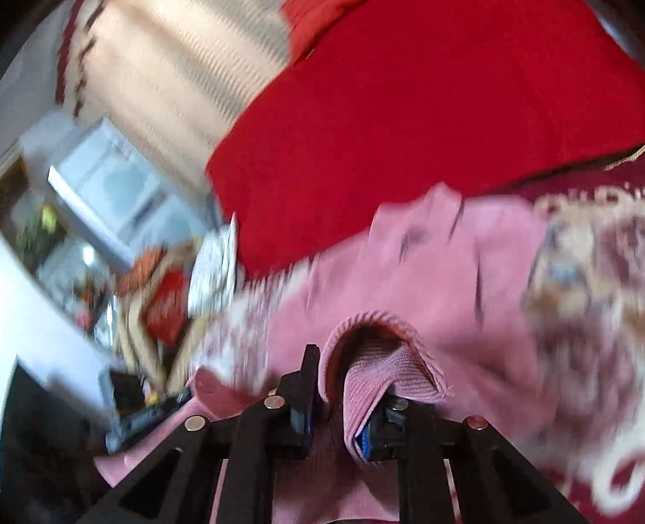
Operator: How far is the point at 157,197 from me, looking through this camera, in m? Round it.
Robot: 1.23 m
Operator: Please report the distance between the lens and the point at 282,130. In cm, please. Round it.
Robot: 66 cm
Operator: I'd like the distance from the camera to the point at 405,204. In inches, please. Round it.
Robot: 19 in
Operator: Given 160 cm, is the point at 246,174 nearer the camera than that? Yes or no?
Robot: yes
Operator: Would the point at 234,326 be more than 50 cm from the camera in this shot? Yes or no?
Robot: yes
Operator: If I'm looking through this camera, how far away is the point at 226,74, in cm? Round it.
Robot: 80 cm
